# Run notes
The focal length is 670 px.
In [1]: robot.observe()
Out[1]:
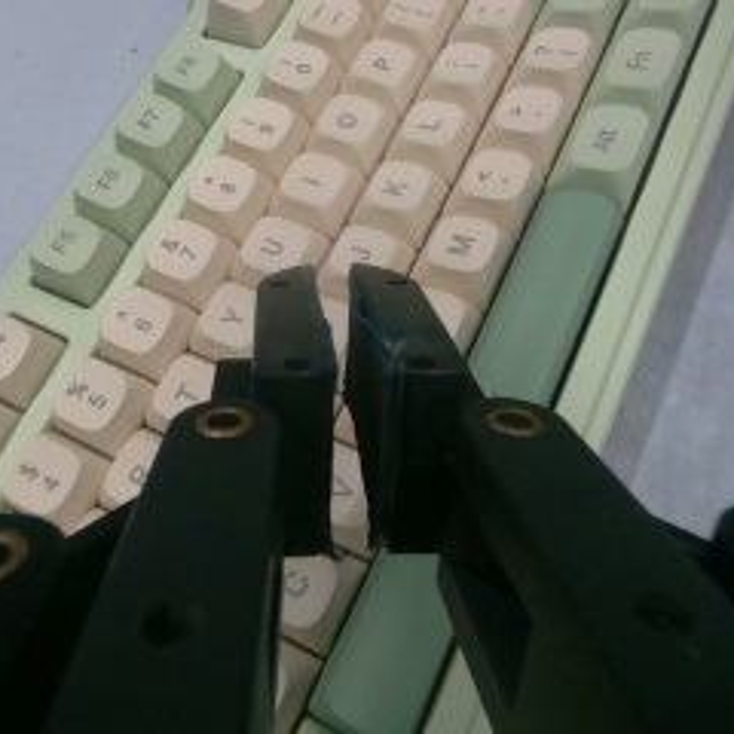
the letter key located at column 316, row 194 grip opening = 16 millimetres
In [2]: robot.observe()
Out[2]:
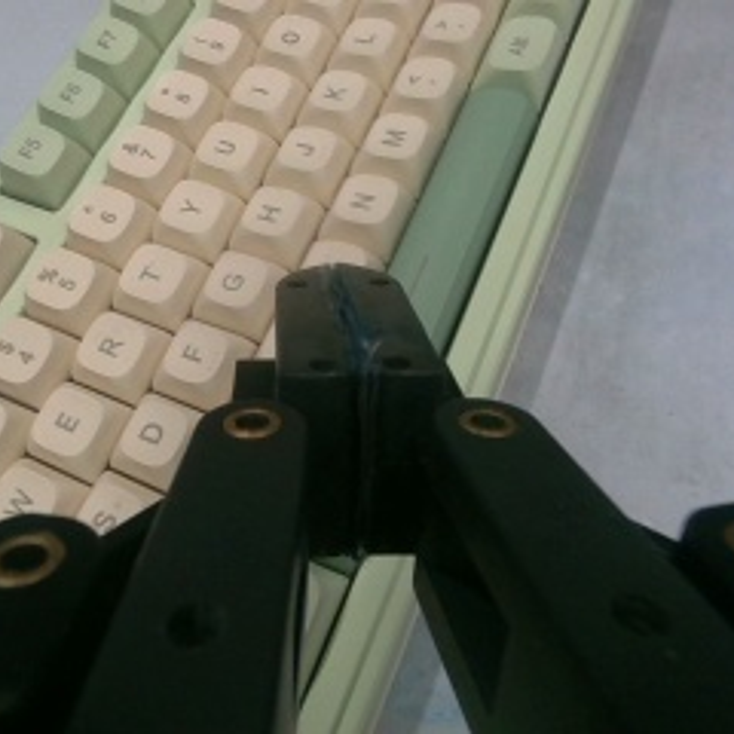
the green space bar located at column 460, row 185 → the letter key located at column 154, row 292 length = 72 millimetres
